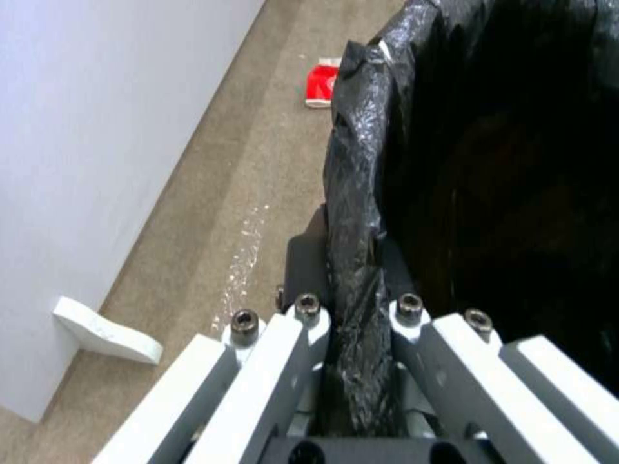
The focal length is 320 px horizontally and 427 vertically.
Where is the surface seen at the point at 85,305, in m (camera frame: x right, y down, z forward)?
(-0.394, 0.095, 0.549)

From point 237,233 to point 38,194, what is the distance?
1.115 ft

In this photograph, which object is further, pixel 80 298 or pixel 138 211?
pixel 138 211

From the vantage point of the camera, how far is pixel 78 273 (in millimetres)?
530

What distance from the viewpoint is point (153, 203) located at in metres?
0.705

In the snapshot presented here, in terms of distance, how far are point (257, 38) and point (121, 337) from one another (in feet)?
2.863

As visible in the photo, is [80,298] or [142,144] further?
[142,144]

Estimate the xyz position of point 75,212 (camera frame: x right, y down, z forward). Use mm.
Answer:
(-383, -25, 511)

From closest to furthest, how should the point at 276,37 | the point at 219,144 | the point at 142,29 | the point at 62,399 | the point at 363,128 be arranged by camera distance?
the point at 363,128 < the point at 62,399 < the point at 142,29 < the point at 219,144 < the point at 276,37

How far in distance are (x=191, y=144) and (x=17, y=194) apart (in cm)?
44.6

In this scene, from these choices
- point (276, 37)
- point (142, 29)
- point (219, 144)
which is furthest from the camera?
point (276, 37)

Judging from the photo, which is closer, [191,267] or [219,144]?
[191,267]

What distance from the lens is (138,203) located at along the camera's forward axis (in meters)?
0.655

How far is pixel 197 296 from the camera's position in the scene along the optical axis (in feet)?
2.034

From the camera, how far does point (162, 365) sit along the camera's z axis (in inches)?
21.79

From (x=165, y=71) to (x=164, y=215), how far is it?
238 mm

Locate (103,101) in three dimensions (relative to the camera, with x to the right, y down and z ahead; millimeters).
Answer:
(-356, -170, 539)

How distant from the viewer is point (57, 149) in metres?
0.467

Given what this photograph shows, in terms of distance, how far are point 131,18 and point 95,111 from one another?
0.520ft

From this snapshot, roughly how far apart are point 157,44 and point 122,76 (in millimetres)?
115

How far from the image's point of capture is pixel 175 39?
714 mm

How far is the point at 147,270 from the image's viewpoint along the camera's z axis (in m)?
0.647

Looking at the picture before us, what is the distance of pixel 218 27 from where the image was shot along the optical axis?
35.17 inches
